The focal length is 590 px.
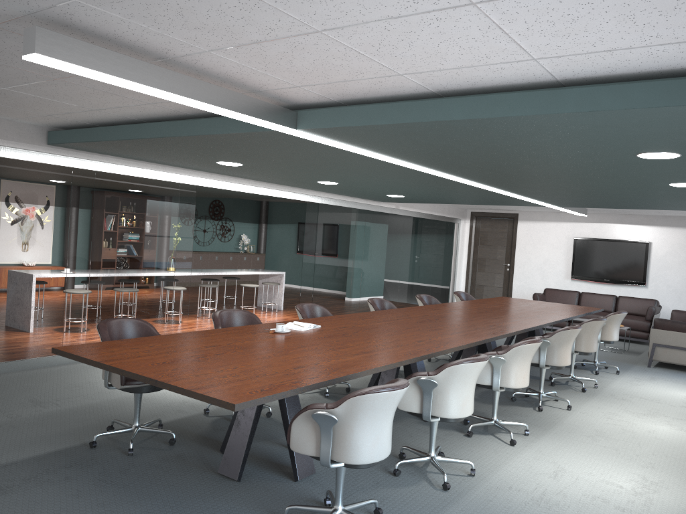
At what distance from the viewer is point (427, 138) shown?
358cm

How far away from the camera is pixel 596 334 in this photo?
20.0 feet

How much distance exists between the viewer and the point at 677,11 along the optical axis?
189 centimetres

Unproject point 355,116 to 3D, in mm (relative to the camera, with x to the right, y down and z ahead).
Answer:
(70, -794, 3360)

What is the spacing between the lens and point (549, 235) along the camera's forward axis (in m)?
11.8

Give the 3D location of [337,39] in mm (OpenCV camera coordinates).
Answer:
(-20, -877, 2396)

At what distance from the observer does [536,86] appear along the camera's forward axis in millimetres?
2872

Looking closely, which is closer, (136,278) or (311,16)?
(311,16)

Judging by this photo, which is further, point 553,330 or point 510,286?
point 510,286

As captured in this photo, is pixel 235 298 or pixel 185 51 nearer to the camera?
pixel 185 51

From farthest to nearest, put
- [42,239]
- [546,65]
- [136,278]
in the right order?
[136,278] → [42,239] → [546,65]

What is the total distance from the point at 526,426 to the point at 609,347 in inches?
214

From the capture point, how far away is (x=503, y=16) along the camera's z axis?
2.03 metres

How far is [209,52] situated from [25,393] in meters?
3.39

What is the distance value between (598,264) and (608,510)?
8.63 metres

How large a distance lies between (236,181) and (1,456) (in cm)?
437

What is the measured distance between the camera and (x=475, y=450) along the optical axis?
409 centimetres

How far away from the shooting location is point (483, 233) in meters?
12.6

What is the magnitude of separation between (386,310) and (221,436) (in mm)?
2372

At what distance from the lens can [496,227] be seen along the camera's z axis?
40.9 feet

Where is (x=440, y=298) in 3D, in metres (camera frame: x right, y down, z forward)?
(2.01, 0.86, 12.27)

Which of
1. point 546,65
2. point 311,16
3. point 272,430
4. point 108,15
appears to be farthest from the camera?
point 272,430

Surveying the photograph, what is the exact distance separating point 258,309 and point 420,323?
19.6ft
